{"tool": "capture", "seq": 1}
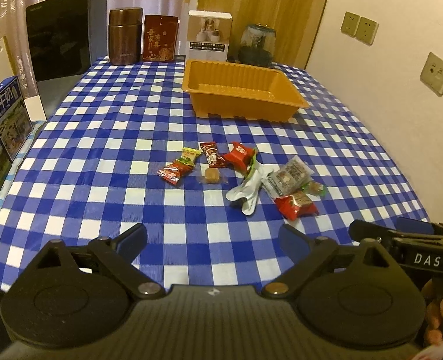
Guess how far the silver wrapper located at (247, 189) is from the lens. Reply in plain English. Roughly 30.4 centimetres.
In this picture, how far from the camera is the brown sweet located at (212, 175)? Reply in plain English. Roughly 32.1 centimetres from the viewpoint.
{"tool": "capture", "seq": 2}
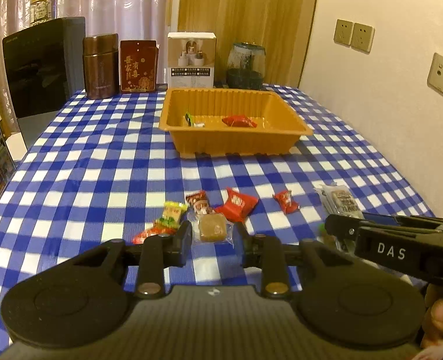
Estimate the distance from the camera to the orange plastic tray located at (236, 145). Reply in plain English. The orange plastic tray located at (236, 145) sits about 38.2 centimetres away.
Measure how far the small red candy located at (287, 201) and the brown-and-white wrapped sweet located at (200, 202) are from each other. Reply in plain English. Somewhere around 12.2 centimetres.
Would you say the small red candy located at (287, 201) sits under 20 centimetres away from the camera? No.
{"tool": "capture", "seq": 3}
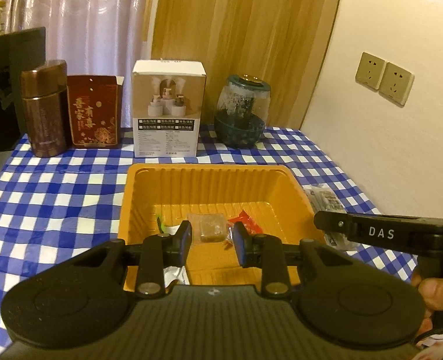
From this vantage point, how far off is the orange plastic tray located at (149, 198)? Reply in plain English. Looks like 33.1 centimetres.
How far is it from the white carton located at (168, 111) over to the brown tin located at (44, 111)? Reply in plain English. The distance is about 25.8 centimetres.
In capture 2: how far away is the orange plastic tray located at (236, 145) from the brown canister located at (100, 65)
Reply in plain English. I get 45.6 centimetres.
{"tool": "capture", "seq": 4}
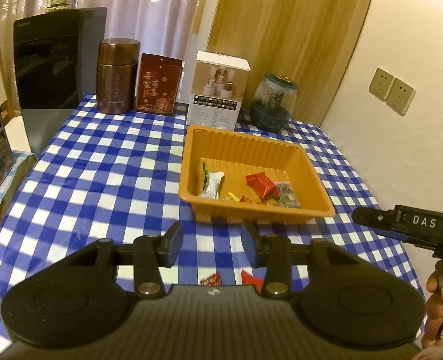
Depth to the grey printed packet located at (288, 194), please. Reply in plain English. It's roughly 41.9 centimetres from the lens.
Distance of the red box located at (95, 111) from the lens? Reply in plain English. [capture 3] Roughly 36.3 centimetres.
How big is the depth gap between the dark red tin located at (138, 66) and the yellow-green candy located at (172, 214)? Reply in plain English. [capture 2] Close to 26.6 centimetres.
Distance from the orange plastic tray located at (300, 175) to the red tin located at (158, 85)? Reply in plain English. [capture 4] It's about 41.1 centimetres.
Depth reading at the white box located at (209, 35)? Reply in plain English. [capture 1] Close to 55.2 centimetres.
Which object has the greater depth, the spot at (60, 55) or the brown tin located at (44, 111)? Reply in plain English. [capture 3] The more distant is the spot at (60, 55).
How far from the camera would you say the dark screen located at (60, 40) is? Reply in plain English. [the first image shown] Its depth is about 56.1 centimetres.
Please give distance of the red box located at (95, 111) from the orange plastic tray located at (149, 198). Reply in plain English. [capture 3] They're about 21.7 centimetres apart.
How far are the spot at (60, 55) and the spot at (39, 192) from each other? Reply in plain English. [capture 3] They're about 113.6 centimetres apart.
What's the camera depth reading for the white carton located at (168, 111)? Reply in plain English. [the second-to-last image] Maybe 38.0 centimetres.
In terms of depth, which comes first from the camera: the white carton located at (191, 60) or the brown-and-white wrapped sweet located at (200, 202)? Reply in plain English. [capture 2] That's the brown-and-white wrapped sweet.
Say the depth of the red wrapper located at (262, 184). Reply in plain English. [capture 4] 41.4 centimetres from the camera.
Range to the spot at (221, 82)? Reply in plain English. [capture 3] Depth: 51.5 centimetres.
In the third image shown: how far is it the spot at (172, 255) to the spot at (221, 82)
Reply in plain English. Approximately 50.8 centimetres.
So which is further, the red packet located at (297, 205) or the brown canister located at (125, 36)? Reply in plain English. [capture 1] I'd go with the brown canister.
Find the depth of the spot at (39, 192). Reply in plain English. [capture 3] That's 28.6 centimetres.
